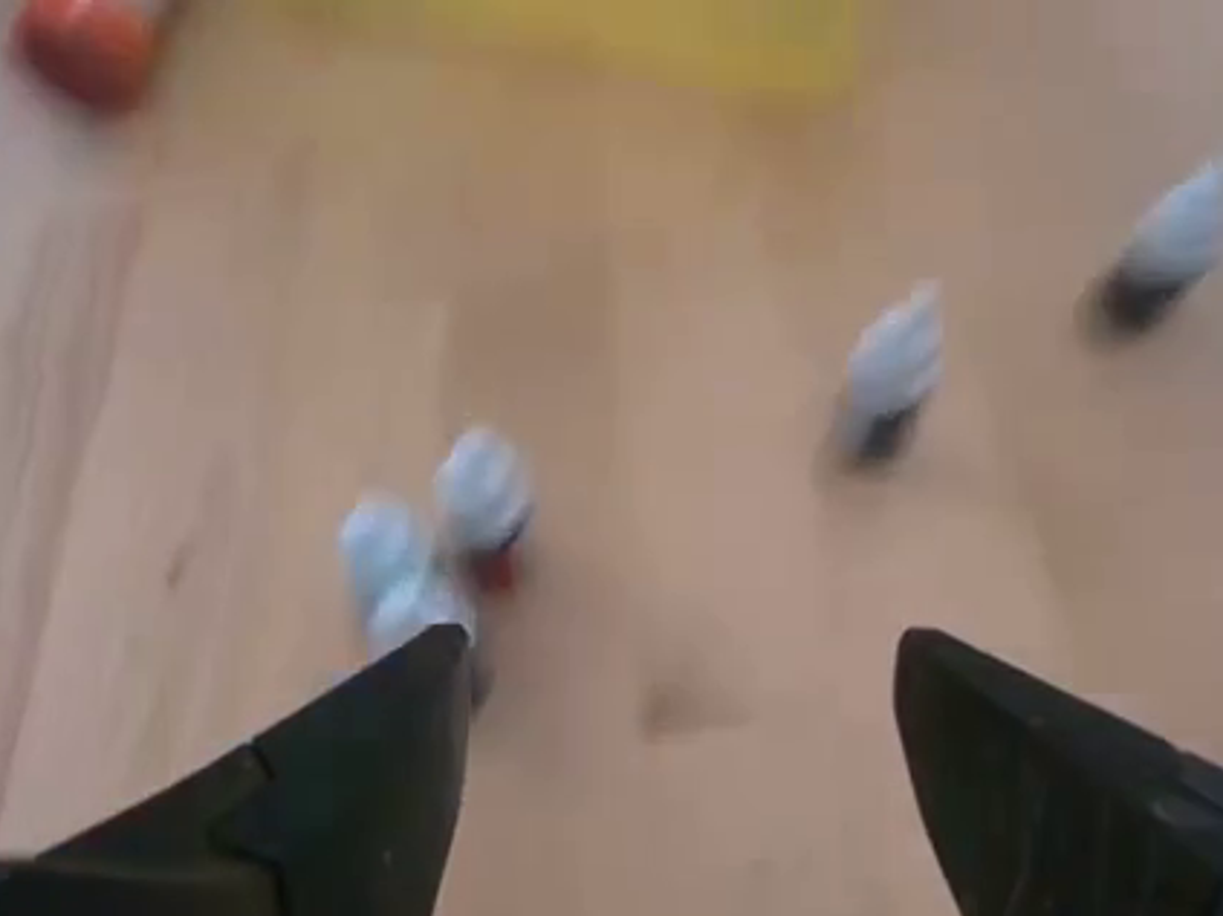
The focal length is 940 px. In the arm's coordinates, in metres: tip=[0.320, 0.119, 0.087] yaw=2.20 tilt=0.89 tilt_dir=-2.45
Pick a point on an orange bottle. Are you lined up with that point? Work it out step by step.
Orange bottle: at (85, 59)
Where the gripper would land, going straight down: (693, 837)
Offset right in the image ≈ -0.175 m
Offset up in the image ≈ 0.224 m
Image right, in the arm's axes = (cos(yaw), sin(yaw)) = (cos(2.20), sin(2.20)) = (-0.589, 0.808)
Image up, in the arm's axes = (-sin(yaw), cos(yaw)) = (-0.808, -0.589)
Move = offset right × image right + offset up × image up = -0.175 × (-0.589, 0.808) + 0.224 × (-0.808, -0.589) = (-0.078, -0.273) m
Goal = tip + move = (0.320, 0.119) + (-0.078, -0.273) = (0.242, -0.154) m
Distance to move = √((-0.078)² + (-0.273)²) = 0.284 m
Lined up (within 0.02 m)? 0.284 ≥ 0.02, so no
